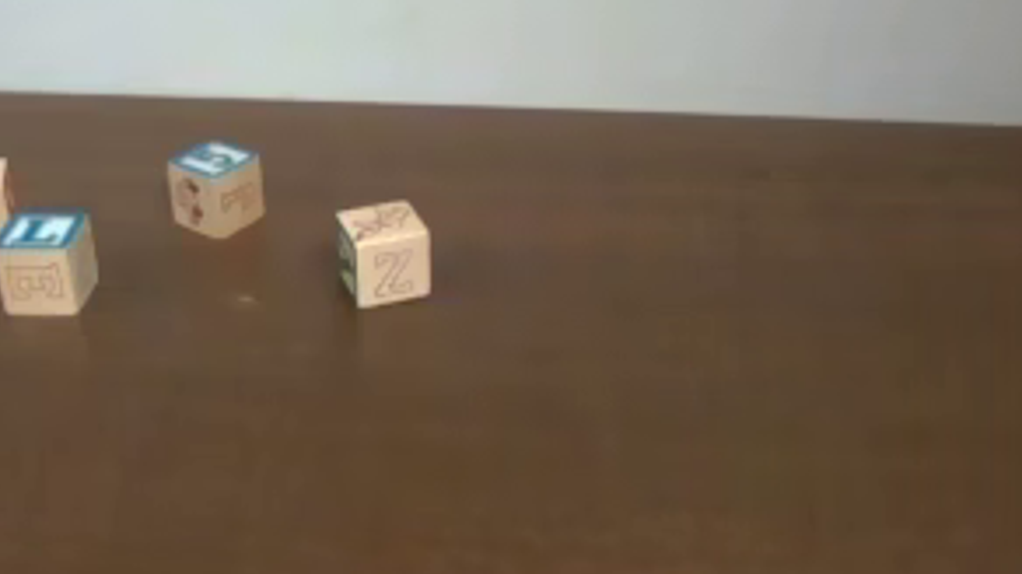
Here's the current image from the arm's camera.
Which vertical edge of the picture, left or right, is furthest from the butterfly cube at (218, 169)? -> Right
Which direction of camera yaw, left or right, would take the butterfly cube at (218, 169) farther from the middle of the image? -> Right
